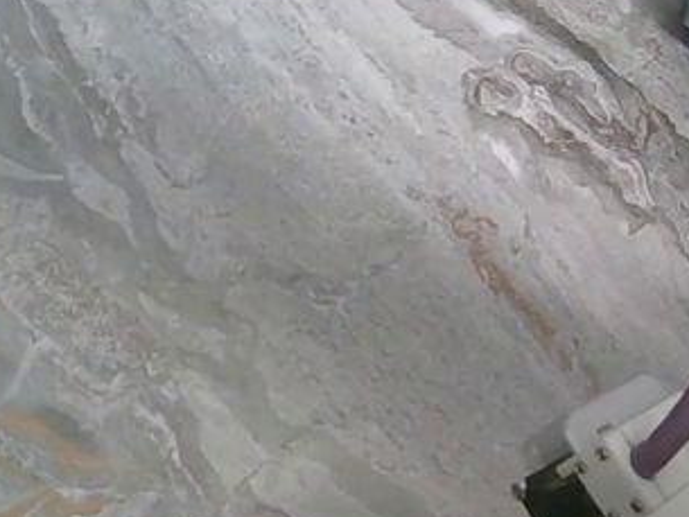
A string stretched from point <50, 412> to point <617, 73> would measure 283 mm.
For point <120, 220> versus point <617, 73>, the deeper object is point <617, 73>.
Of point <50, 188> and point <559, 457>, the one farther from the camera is point <50, 188>.
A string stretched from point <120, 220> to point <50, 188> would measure 22 mm.
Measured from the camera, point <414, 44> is 371 mm away.
